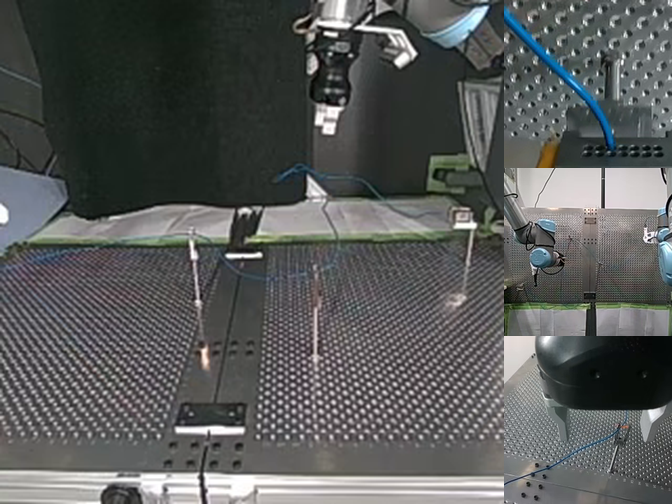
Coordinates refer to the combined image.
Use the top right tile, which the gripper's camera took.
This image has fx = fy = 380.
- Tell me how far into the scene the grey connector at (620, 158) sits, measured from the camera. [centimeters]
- I'd estimate 11.3cm.
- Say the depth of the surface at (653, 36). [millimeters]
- 295mm or so.
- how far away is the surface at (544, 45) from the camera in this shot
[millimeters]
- The surface at (544, 45) sits about 305mm away.
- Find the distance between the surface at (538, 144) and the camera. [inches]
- It's about 15.2in away.
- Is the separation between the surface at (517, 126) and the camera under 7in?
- Nope
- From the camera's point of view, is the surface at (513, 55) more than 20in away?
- Nope
